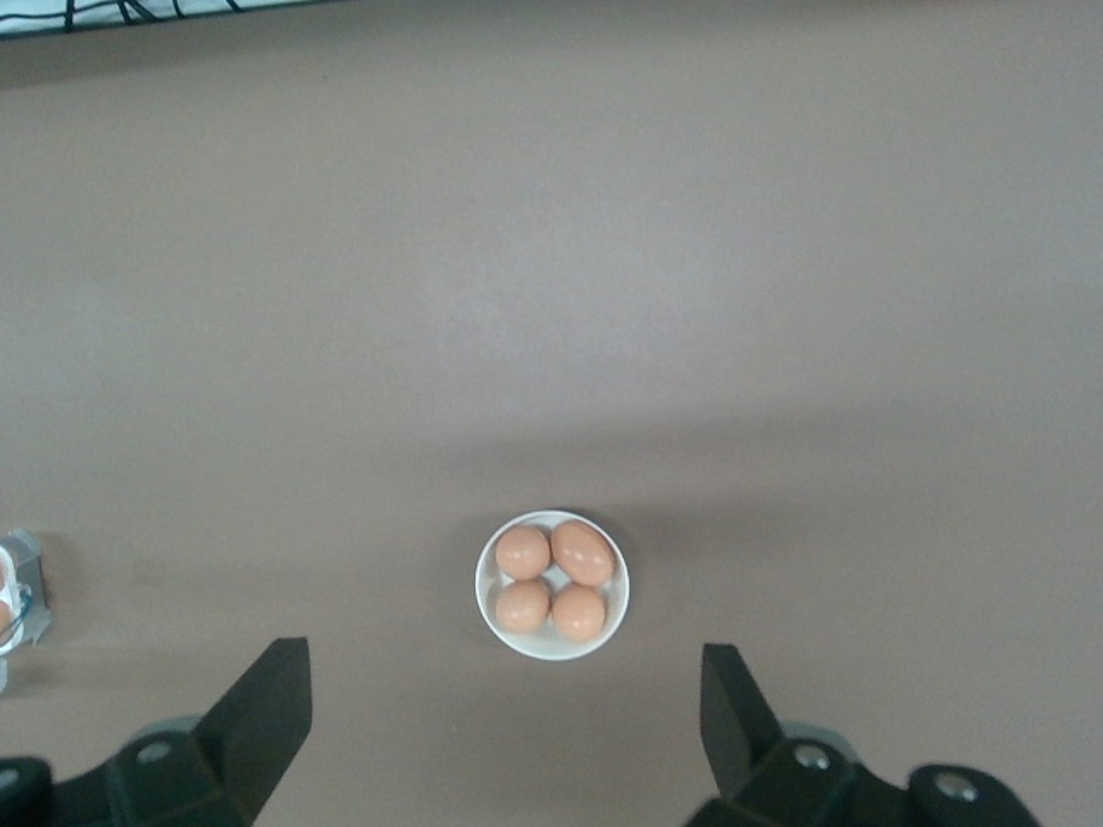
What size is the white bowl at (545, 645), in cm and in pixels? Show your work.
True span ≈ 12.0 cm
Opposite edges: (476, 585), (628, 585)
Span in the image = 628 - 476 = 152 px
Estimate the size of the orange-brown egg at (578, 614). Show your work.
True span ≈ 4.1 cm
Opposite edges: (572, 639), (585, 585)
Span in the image = sqrt((585 - 572)^2 + (639 - 585)^2) = 56 px
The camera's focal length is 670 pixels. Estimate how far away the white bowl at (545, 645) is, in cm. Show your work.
Distance = focal length * true span / span in the image = 670 * 12.0 / 152 = 52.9 cm
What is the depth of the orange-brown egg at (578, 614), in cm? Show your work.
Distance = focal length * true span / span in the image = 670 * 4.1 / 56 = 49.1 cm
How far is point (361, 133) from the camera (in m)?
0.537
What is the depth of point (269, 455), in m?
0.570
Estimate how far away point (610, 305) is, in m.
0.537
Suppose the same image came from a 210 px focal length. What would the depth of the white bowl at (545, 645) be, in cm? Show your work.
Distance = focal length * true span / span in the image = 210 * 12.0 / 152 = 16.6 cm
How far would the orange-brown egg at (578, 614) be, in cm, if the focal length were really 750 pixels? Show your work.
Distance = focal length * true span / span in the image = 750 * 4.1 / 56 = 54.9 cm
